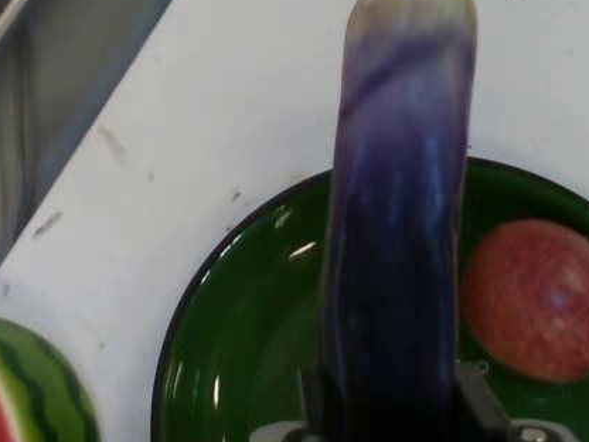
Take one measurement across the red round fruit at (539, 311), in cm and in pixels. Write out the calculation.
Real span ≈ 6.2 cm
Opposite edges: (511, 369), (579, 232)
Span in pixels = √((579 - 511)² + (369 - 232)²) = 153 px
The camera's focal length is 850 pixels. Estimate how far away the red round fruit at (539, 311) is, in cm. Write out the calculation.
Depth = focal length · real span / span in pixels = 850 · 6.2 / 153 = 34.4 cm
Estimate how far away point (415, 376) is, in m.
0.160
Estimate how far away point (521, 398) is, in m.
0.373
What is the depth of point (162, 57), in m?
0.460
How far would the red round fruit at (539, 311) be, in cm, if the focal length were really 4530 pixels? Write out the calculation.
Depth = focal length · real span / span in pixels = 4530 · 6.2 / 153 = 183.6 cm
